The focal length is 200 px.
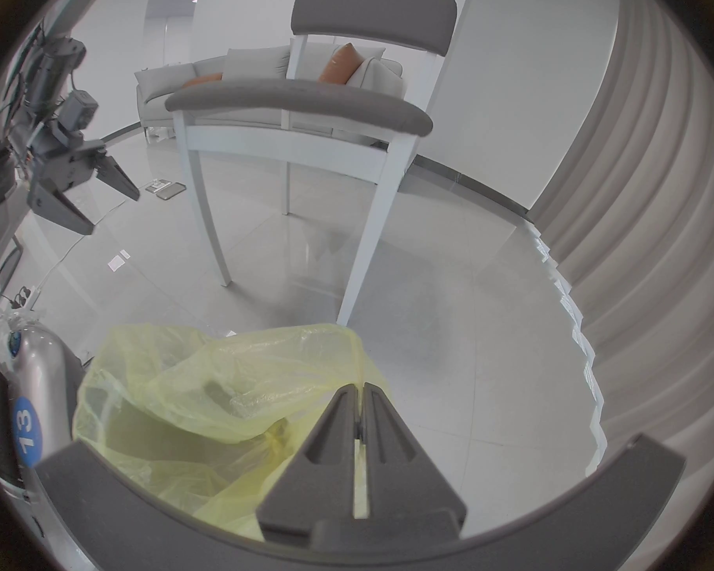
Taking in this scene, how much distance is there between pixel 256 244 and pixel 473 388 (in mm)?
767

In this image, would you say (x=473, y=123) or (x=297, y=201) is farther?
(x=473, y=123)

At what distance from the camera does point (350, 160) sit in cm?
22.0

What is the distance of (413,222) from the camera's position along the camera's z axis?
903 mm

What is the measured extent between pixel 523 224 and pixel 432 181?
0.89 m

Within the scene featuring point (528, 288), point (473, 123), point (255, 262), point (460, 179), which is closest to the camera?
point (255, 262)

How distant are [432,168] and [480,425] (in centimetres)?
179.7

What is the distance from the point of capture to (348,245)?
2.304 ft

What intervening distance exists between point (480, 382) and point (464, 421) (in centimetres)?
12.5

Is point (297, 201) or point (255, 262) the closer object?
point (255, 262)

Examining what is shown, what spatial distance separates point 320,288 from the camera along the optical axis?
0.56 meters

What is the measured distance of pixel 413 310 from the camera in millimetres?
582

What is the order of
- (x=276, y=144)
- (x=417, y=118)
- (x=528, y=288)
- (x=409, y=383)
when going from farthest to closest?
1. (x=528, y=288)
2. (x=409, y=383)
3. (x=276, y=144)
4. (x=417, y=118)

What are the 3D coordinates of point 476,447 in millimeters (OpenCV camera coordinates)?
(281, 384, 360)

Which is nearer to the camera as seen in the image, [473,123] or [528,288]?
[528,288]

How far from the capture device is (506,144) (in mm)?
1155

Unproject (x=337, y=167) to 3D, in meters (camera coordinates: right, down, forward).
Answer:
(-0.024, -0.145, 0.229)

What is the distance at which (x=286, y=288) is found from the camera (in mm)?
540

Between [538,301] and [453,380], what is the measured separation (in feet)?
2.33

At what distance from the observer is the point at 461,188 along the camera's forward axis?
1.48 metres

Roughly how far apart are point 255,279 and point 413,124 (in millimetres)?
523

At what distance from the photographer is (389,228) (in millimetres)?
836

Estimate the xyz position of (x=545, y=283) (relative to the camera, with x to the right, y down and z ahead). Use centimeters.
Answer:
(106.6, -0.5, 89.2)
